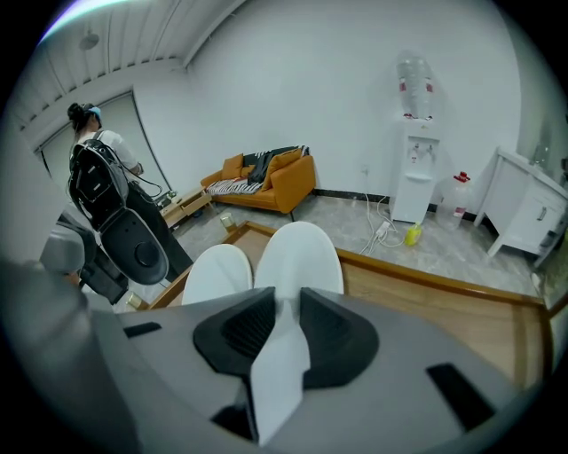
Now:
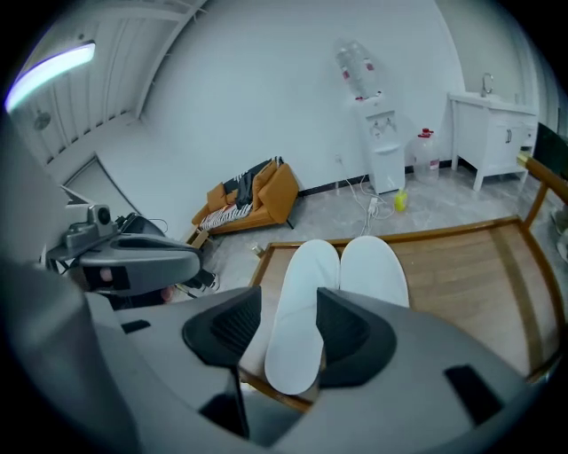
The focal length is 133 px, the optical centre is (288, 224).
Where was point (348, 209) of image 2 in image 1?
[356, 224]
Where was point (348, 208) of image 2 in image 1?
[356, 223]
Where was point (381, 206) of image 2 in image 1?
[391, 233]
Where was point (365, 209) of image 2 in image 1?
[373, 230]
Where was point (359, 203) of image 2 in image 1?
[370, 222]
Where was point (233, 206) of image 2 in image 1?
[244, 180]
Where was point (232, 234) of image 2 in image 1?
[234, 207]
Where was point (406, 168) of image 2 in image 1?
[430, 205]
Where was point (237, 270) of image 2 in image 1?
hidden
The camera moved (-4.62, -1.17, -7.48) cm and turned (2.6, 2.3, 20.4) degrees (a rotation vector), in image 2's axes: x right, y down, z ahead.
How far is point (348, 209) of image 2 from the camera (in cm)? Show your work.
Same point in image 1: (356, 224)
Lens distortion: small
With the camera's turn undone = (356, 224) rotated by (-2.6, -2.3, -20.4) degrees = (346, 208)
Shift in x = 346 - 348 = -2 px, too small to triangulate
Depth by eye ≈ 126.5 cm
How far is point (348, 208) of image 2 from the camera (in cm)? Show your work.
Same point in image 1: (356, 223)
Lens distortion: small
With the camera's turn undone = (356, 223) rotated by (-2.6, -2.3, -20.4) degrees = (346, 207)
Shift in x = 346 - 348 = -2 px, too small to triangulate
Depth by eye ≈ 127.0 cm
